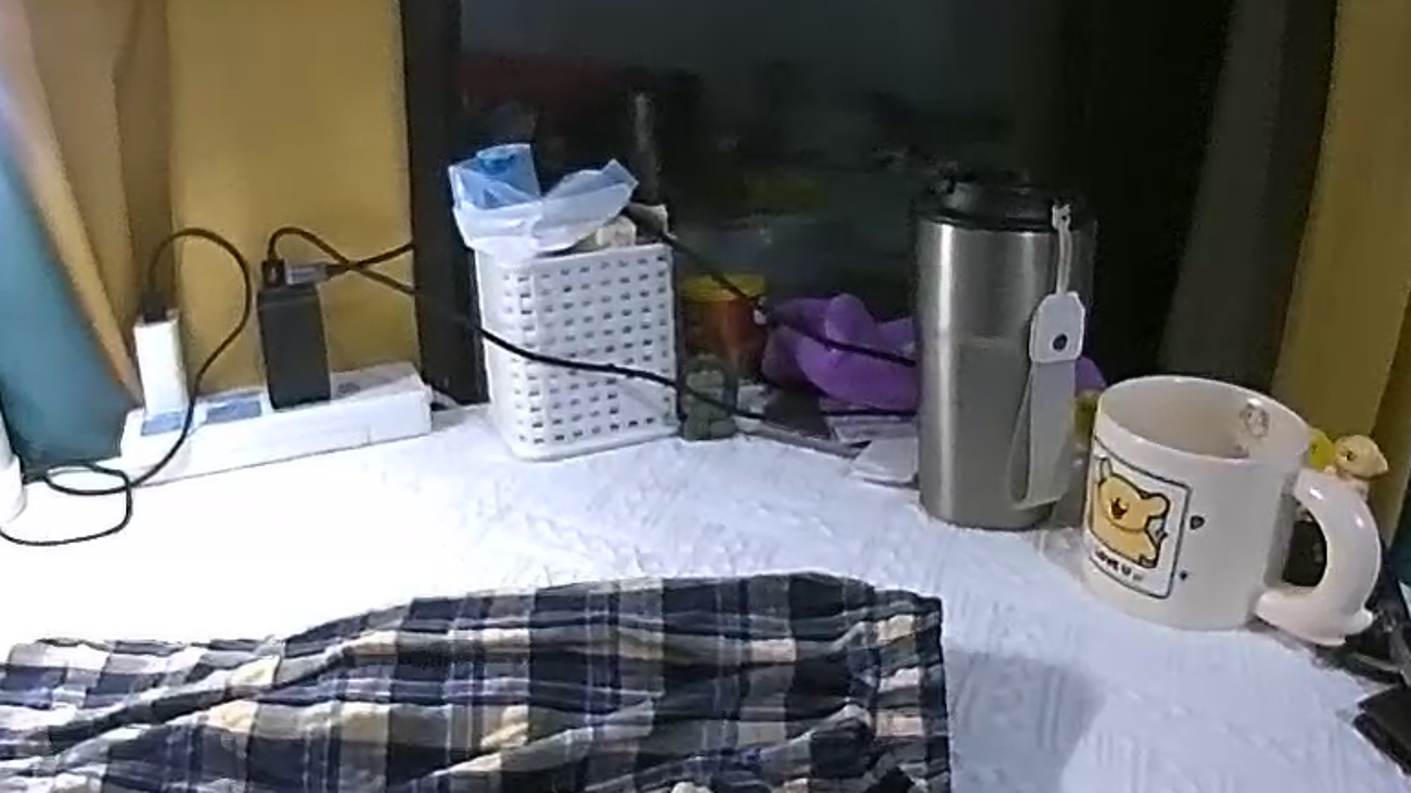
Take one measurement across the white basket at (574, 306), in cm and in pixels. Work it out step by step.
Real size ≈ 10.9 cm
Edge pixels: (574, 252), (587, 450)
Size in the image = √((587 − 574)² + (450 − 252)²) = 198 px
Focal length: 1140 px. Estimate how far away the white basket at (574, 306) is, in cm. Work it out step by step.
Depth = focal length × real size ÷ size in the image = 1140 × 10.9 ÷ 198 = 62.8 cm
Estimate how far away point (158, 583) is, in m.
0.497
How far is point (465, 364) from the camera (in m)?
0.676
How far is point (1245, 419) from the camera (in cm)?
47.7
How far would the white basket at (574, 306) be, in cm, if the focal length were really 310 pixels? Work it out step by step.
Depth = focal length × real size ÷ size in the image = 310 × 10.9 ÷ 198 = 17.1 cm
